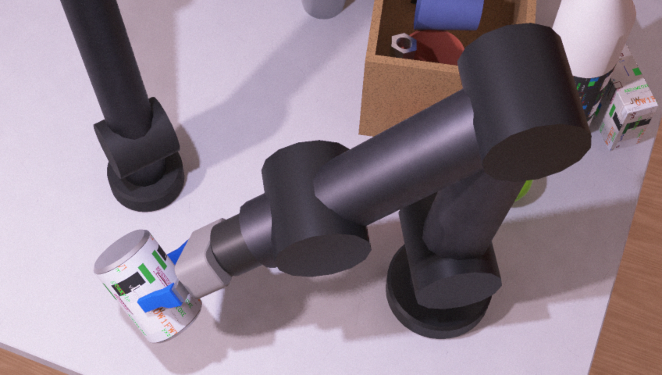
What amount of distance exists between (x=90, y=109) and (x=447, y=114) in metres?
0.641

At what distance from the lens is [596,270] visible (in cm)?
137.6

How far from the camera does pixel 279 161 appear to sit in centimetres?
110.9

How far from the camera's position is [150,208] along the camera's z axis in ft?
4.558

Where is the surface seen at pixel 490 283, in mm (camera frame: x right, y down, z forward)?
(178, 108, 1220)

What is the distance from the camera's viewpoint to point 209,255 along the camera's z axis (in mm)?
1140

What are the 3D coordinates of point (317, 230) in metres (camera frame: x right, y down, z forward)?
(-0.013, 0.042, 1.062)

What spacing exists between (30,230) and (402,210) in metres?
0.481

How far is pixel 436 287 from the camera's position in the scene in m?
1.203

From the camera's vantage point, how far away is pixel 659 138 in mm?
2571

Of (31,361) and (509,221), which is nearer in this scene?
(509,221)

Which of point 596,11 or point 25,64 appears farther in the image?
point 25,64

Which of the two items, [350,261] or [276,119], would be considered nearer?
[350,261]

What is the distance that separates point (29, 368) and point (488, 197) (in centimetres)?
147.5

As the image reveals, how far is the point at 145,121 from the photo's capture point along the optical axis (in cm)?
128.4

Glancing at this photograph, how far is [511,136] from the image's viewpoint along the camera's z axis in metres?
0.931

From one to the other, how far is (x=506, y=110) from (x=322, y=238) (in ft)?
0.768
